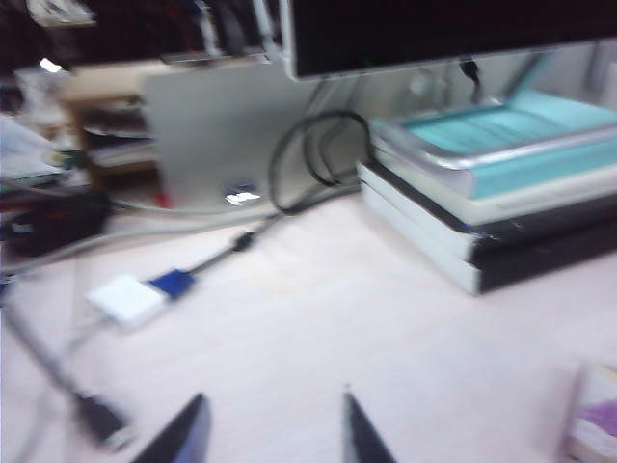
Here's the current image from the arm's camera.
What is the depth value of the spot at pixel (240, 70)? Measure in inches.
18.7
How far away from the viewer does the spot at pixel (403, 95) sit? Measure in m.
0.527
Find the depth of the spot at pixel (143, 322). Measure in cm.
36.6
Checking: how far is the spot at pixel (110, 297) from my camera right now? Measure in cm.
37.6
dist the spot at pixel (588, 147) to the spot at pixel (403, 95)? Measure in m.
0.207
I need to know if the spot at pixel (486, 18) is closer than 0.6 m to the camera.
Yes
